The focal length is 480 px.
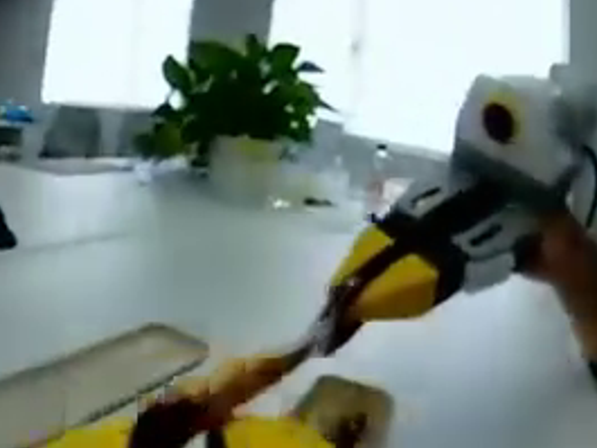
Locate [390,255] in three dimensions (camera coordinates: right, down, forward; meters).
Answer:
(0.050, 0.017, 0.248)

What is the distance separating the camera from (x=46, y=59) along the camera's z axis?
369.8 cm

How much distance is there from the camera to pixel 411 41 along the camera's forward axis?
243.8 cm

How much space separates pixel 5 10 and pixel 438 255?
525.6 cm

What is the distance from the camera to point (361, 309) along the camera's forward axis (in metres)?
0.224

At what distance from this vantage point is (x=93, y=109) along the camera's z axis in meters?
3.157

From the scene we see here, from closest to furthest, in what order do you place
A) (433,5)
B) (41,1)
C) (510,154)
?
(510,154)
(433,5)
(41,1)

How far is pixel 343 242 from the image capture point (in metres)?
0.757

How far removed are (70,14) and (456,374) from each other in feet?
14.087

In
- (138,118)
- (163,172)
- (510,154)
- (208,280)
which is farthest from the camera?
(138,118)

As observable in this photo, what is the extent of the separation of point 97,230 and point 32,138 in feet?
9.764

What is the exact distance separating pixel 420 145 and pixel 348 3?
3.029 feet

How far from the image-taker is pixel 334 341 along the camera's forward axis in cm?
23.1

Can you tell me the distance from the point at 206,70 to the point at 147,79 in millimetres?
2561

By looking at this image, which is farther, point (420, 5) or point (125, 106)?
point (125, 106)

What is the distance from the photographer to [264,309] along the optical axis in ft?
1.398

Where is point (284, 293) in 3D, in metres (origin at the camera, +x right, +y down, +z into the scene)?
(-0.013, 0.070, 0.477)

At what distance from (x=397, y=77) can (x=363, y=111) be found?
0.911ft

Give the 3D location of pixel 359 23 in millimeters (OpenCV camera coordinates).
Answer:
(396, -1140, 2555)

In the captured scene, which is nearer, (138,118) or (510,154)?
(510,154)

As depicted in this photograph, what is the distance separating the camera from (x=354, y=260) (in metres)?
0.247

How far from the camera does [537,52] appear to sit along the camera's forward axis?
2.142 meters

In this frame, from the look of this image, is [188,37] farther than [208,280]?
Yes
